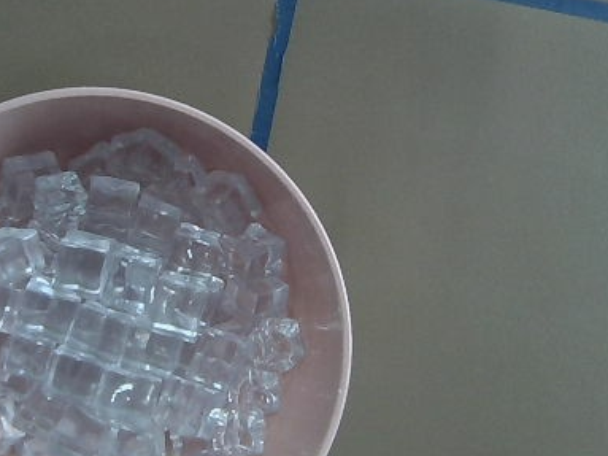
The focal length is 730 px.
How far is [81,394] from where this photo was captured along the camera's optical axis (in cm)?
32.6

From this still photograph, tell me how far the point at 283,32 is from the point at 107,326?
17.3cm

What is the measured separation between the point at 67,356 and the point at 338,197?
0.16 metres

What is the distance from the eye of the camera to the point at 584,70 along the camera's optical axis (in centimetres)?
39.2

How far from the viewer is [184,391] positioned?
333 millimetres

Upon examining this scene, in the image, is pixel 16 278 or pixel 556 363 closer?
pixel 16 278

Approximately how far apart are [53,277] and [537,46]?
0.27 meters

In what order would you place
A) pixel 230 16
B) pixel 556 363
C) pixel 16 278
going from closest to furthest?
pixel 16 278
pixel 230 16
pixel 556 363

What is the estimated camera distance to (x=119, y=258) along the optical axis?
317 millimetres

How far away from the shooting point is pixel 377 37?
1.252ft

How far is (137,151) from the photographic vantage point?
12.93 inches

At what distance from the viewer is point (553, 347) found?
40.0 centimetres

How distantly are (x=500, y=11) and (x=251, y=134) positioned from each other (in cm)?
14.4

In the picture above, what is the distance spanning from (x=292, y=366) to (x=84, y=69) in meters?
0.18

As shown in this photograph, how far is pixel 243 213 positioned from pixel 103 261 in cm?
6.6

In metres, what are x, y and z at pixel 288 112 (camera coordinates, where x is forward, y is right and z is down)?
(0.380, -0.008, -0.060)

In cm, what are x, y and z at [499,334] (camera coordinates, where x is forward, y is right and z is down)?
(39.7, 10.1, 5.5)

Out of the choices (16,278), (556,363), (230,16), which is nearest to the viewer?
(16,278)

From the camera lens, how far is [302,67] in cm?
37.9

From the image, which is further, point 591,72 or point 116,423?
point 591,72

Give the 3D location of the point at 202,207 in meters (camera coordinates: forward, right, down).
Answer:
(0.335, -0.047, -0.009)

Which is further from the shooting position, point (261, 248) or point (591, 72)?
point (591, 72)

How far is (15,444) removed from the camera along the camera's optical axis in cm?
33.1
